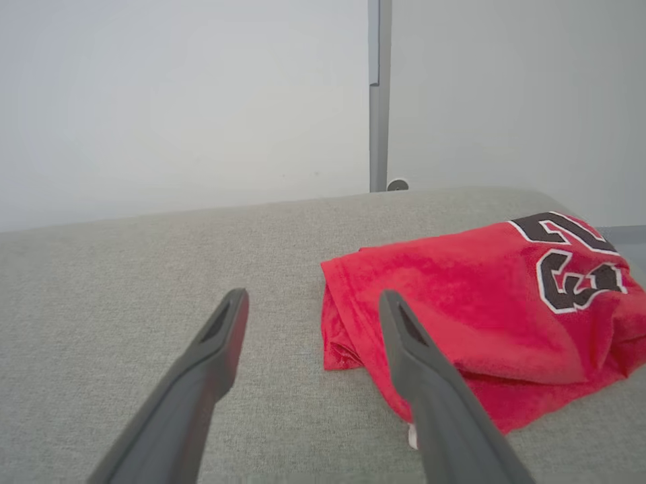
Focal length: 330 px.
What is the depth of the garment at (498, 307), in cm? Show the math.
Real size ≈ 13.6 cm
Endpoints: (483, 227), (522, 425)
Size in pixels = sqrt((522 - 483)^2 + (425 - 227)^2) = 202 px
Distance = focal length * real size / size in pixels = 330 * 13.6 / 202 = 22.2 cm
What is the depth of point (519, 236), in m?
0.239
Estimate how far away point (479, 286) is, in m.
0.225
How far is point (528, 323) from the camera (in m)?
0.203
